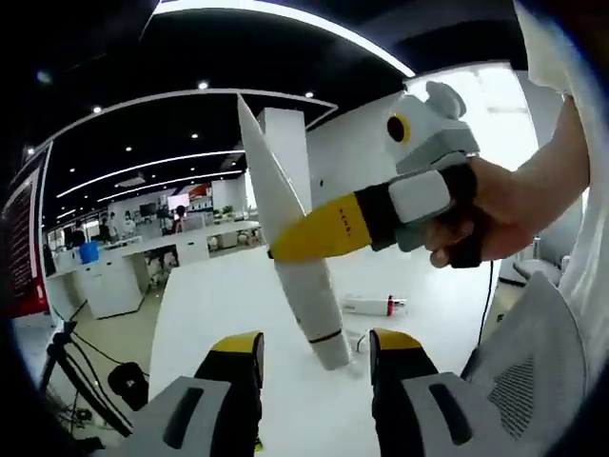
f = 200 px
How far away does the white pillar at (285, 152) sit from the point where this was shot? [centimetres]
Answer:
About 289.1 cm.
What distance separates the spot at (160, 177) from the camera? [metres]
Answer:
Looks like 4.542 m.
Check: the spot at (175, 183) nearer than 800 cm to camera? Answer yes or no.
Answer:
yes
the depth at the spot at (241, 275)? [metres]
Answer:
Estimated at 0.757 m.
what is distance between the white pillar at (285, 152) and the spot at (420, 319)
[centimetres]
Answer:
Around 302.4 cm, point to point.
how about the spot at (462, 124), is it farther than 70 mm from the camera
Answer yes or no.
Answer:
yes
